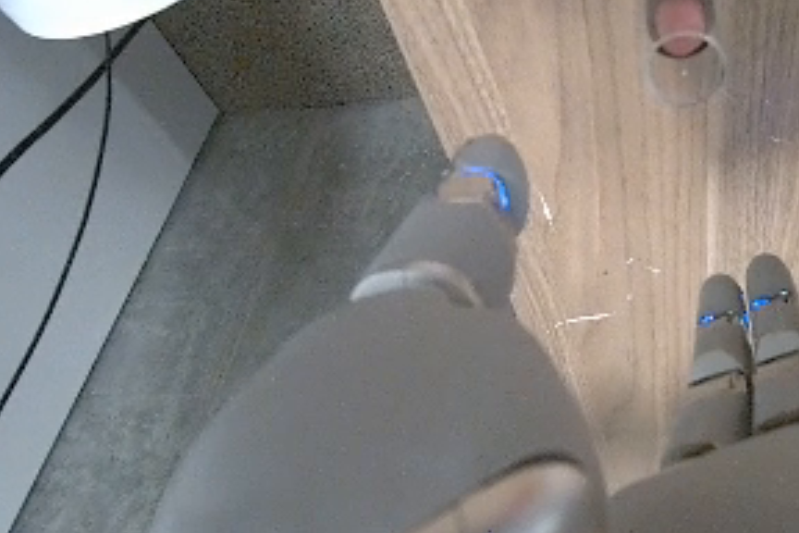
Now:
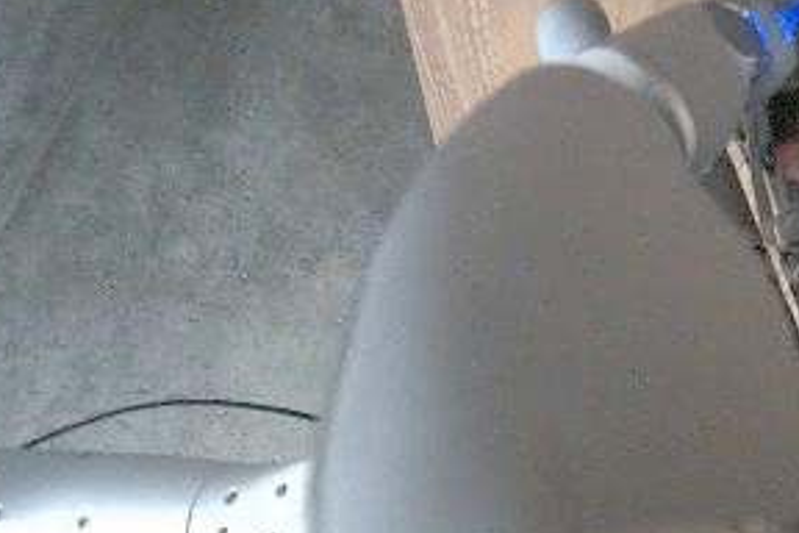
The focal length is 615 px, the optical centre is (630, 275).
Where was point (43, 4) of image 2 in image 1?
[189, 334]
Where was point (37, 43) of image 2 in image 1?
[186, 366]
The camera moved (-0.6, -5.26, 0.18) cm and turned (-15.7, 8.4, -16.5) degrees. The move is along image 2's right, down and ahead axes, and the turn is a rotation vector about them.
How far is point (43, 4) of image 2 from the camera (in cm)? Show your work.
Same point in image 1: (189, 334)
Lens distortion: small, but non-square pixels can throw off triangulation
Estimated depth ≈ 86.5 cm
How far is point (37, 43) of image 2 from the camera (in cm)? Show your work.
Same point in image 1: (186, 366)
Lens distortion: small, but non-square pixels can throw off triangulation
Estimated depth ≈ 84.7 cm
